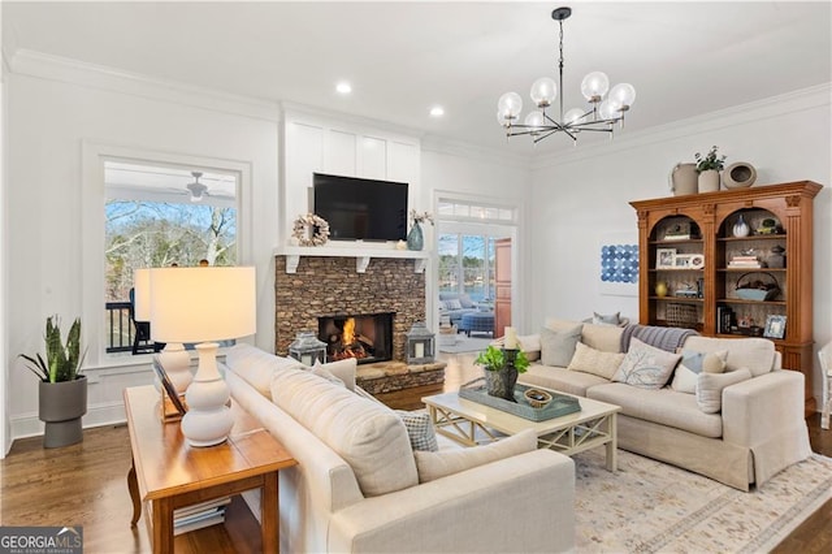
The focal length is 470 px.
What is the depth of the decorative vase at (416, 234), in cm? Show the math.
Endpoints: (415, 220), (415, 251)
Actual size: about 37.4 cm
Apparent size = 251 - 220 = 31 px
Distance from the camera = focal length * actual size / apparent size = 470 * 37.4 / 31 = 567.0 cm
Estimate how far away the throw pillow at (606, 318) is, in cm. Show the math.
Endpoints: (592, 319), (621, 319)
Actual size: about 34.0 cm
Apparent size = 621 - 592 = 29 px
Distance from the camera = focal length * actual size / apparent size = 470 * 34.0 / 29 = 551.0 cm
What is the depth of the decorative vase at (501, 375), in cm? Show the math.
Endpoints: (504, 348), (508, 401)
Actual size: about 37.1 cm
Apparent size = sqrt((508 - 504)^2 + (401 - 348)^2) = 53 px
Distance from the camera = focal length * actual size / apparent size = 470 * 37.1 / 53 = 329.0 cm
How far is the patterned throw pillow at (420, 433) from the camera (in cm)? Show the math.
Endpoints: (397, 410), (438, 449)
Actual size: about 22.4 cm
Apparent size = sqrt((438 - 397)^2 + (449 - 410)^2) = 57 px
Distance from the camera = focal length * actual size / apparent size = 470 * 22.4 / 57 = 184.7 cm
